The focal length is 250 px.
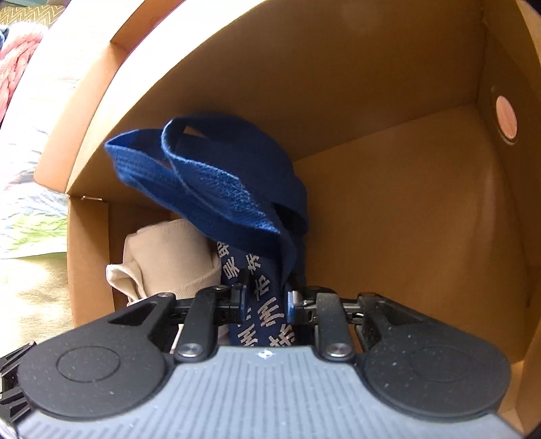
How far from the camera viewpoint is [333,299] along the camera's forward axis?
0.088 m

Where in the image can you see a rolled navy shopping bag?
[266, 290]

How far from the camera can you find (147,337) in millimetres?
58

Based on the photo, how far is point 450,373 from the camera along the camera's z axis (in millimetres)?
39

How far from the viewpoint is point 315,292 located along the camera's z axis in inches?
3.93

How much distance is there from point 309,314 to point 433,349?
0.053 m

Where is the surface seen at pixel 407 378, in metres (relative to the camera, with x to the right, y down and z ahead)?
(0.032, 0.038, 0.043)

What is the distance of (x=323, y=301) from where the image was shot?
0.088m

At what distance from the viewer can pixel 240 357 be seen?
0.180 ft

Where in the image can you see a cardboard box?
(388,209)

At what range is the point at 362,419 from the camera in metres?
0.034

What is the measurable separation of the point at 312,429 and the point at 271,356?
0.024 m

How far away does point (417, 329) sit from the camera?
0.059 m

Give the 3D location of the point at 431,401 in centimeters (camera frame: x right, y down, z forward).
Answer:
(3.4, 3.9, 3.3)

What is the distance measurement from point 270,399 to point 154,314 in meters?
0.050

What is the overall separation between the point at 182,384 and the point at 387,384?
0.046 meters
